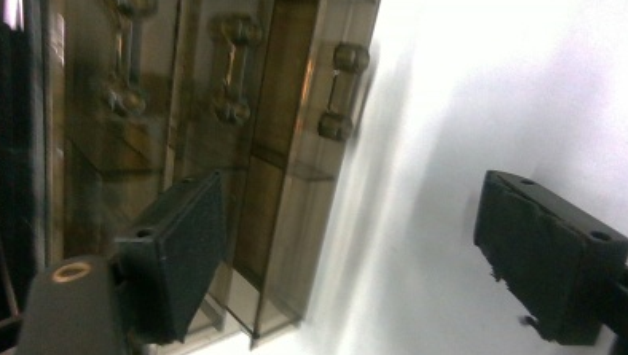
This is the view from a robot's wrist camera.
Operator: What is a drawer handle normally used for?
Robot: It is used to pull a drawer open or push it shut.
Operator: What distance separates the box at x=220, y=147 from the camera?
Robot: 115 mm.
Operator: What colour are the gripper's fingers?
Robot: Black or dark grey
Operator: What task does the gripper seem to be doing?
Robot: It seems to be reaching towards a set of clear drawers, perhaps to open one.
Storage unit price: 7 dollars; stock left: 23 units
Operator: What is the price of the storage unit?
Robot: 7 dollars
